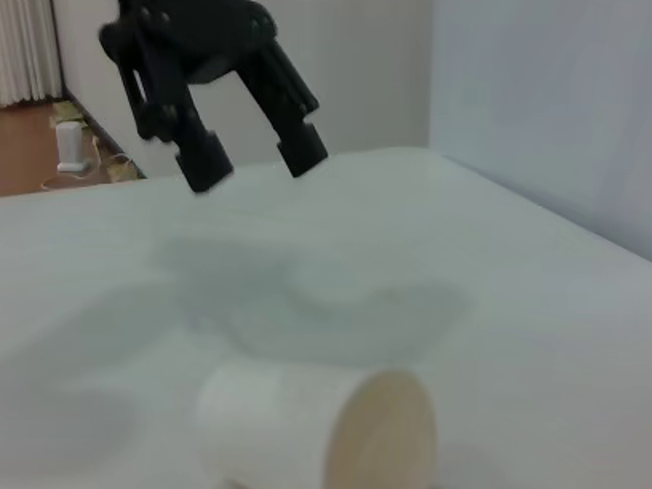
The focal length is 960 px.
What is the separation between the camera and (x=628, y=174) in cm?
63.5

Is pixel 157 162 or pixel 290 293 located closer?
pixel 290 293

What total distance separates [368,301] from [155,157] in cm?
160.4

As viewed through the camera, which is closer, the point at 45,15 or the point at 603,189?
the point at 603,189

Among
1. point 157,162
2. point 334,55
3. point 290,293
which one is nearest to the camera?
point 290,293

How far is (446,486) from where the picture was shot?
1.329 ft

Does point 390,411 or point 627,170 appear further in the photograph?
point 627,170

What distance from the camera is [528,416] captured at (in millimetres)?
458

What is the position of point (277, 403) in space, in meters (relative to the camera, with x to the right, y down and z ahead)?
(-0.019, 0.061, 0.370)

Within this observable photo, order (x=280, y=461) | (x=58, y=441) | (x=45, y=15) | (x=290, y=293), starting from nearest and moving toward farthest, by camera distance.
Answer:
(x=280, y=461)
(x=58, y=441)
(x=290, y=293)
(x=45, y=15)

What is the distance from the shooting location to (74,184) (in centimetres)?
226.0

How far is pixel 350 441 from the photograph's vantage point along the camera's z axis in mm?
348

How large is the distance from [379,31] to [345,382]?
2.763 feet

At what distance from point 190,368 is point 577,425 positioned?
19.2 centimetres

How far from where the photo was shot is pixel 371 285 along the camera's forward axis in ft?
1.944

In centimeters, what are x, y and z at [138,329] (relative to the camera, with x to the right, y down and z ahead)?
(-10.4, 4.7, 53.1)

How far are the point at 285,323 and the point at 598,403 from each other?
6.83 inches

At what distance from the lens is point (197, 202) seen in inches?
28.68

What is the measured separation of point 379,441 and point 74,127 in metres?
2.074

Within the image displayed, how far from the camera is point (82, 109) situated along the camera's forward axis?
9.234ft

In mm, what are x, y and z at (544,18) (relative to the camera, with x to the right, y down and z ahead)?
(150, -155, 682)

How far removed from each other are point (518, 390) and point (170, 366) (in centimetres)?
17.6

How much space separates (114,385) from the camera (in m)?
0.476
